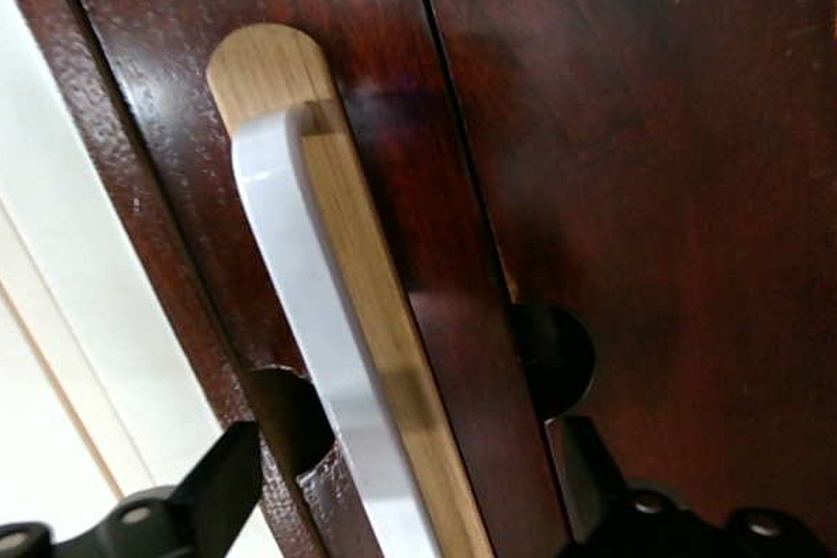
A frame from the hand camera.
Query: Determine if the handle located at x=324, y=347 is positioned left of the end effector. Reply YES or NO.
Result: YES.
